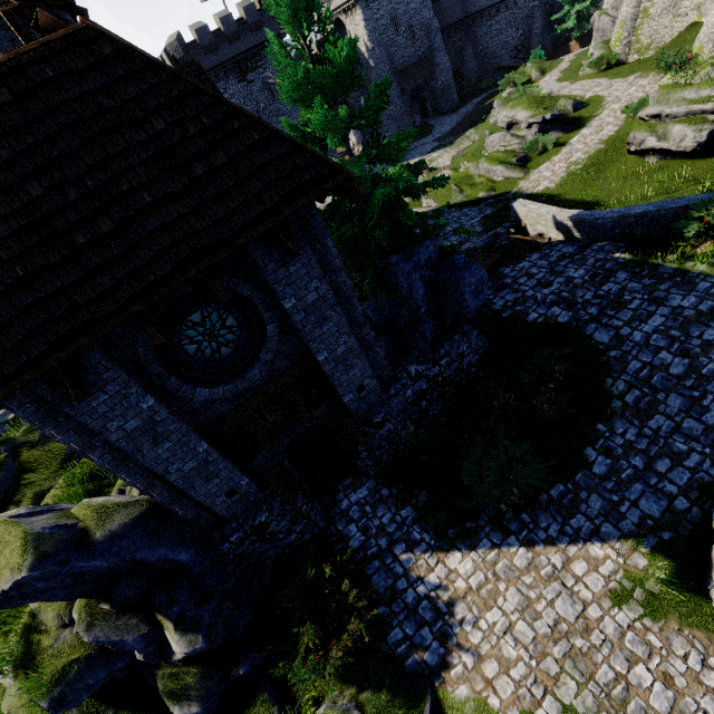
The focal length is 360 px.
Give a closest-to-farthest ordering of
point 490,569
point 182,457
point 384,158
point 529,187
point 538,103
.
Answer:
point 182,457
point 490,569
point 384,158
point 529,187
point 538,103

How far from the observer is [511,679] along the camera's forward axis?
688 centimetres

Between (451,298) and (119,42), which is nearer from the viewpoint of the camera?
(119,42)

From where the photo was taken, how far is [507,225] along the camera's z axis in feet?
47.0

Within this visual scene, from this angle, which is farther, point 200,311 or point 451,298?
point 451,298

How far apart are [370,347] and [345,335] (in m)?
1.06

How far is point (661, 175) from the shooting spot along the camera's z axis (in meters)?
15.6

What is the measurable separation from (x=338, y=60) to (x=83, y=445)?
30.7 feet

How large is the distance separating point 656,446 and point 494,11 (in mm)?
59372

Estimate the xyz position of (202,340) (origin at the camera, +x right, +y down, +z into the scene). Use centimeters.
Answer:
(-298, -31, 689)

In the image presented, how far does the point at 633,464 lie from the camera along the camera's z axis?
8070mm

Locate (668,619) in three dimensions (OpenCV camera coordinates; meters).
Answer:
(6.09, 5.13, 6.98)

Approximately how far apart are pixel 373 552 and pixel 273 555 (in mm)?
2532

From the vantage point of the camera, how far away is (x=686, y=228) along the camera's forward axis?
9789 mm

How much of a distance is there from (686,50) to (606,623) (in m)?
30.4

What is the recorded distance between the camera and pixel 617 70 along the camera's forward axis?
25.0 m

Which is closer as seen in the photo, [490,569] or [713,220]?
[490,569]

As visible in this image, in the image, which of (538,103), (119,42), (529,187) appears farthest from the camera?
(538,103)

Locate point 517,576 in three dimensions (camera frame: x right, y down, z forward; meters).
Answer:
(3.54, 4.85, 7.89)

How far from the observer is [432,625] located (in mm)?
7785

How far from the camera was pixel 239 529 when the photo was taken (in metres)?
8.52

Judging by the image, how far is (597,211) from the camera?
38.4 feet

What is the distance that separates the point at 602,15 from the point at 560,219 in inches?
1120
